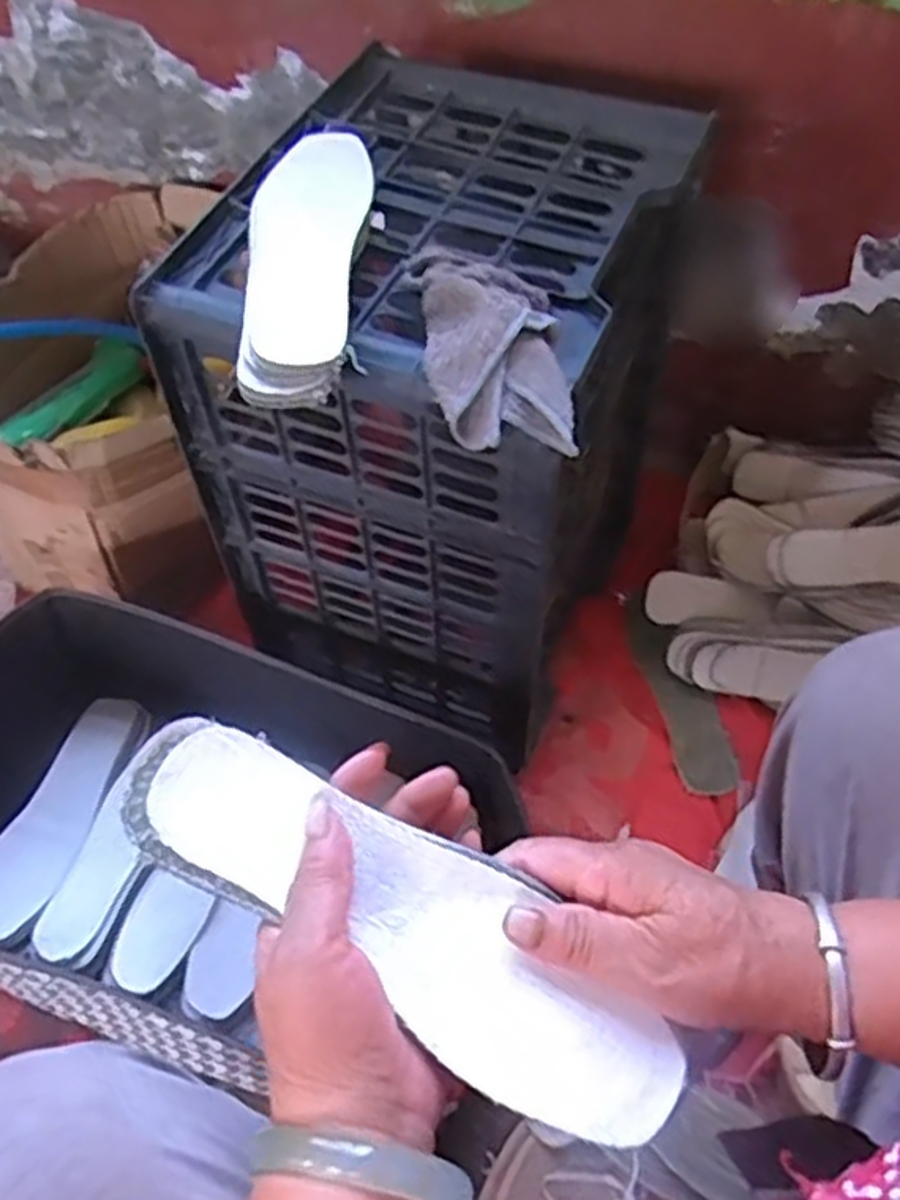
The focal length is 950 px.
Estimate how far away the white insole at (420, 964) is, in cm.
35.3
